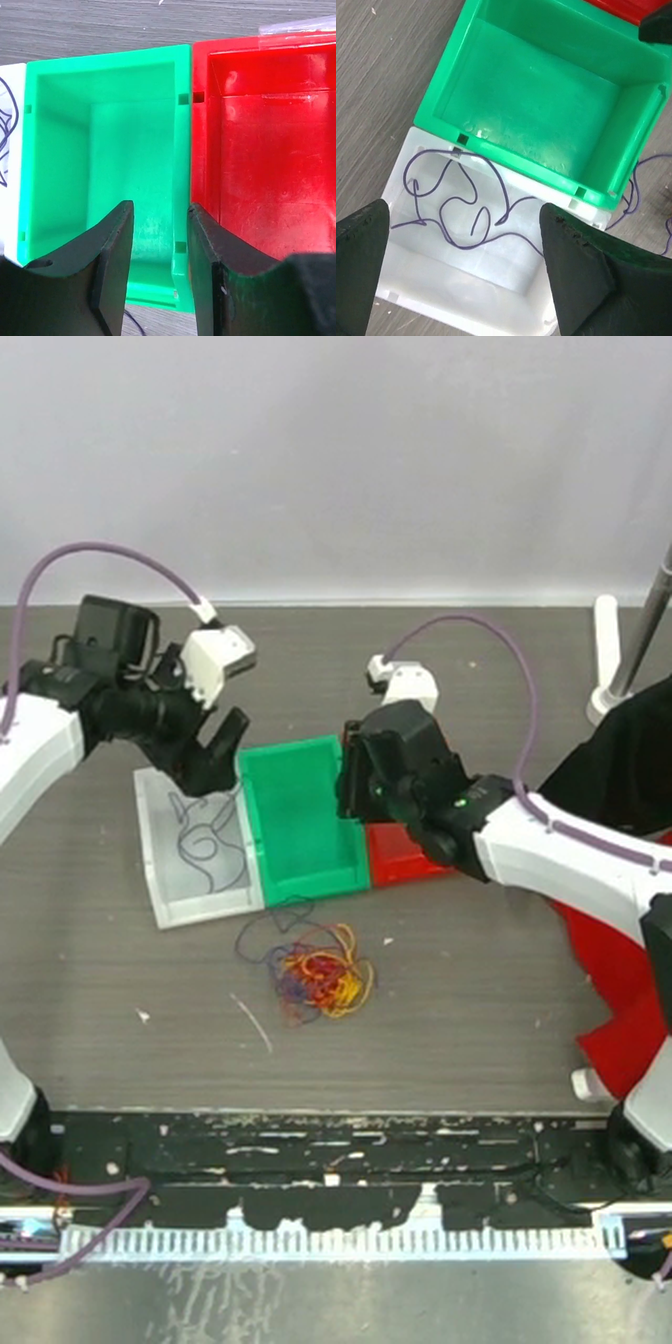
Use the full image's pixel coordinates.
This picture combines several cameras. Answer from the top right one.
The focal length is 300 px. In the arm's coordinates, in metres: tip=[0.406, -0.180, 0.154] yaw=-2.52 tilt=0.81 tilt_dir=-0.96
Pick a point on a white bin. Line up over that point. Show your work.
White bin: pixel (465, 311)
Going straight down, the gripper lands at: (463, 181)
Gap right in the picture: about 0.002 m
Gap up in the picture: about -0.094 m
Picture right, in the arm's axes = (cos(yaw), sin(yaw)) = (cos(-2.52), sin(-2.52)) = (-0.813, -0.582)
Picture up, in the arm's axes = (-sin(yaw), cos(yaw)) = (0.582, -0.813)
Move = gap right * picture right + gap up * picture up = 0.002 * (-0.813, -0.582) + (-0.094) * (0.582, -0.813) = (-0.056, 0.075) m
New position = tip + move = (0.406, -0.180) + (-0.056, 0.075) = (0.350, -0.105) m
Distance to move = sqrt((-0.056)^2 + 0.075^2) = 0.094 m
Already lined up (within 0.02 m)? 0.094 >= 0.02, so no
